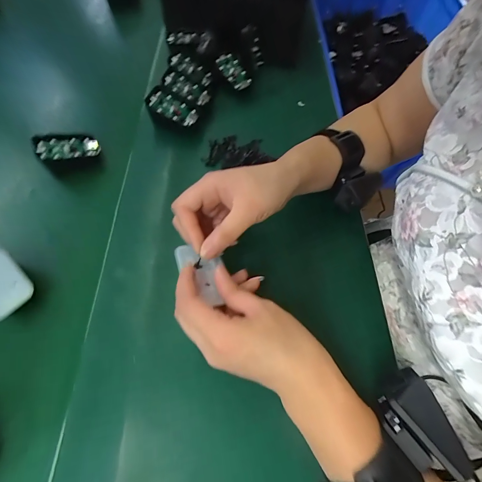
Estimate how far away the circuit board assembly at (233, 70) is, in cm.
44.3
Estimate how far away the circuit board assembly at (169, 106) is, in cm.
39.3
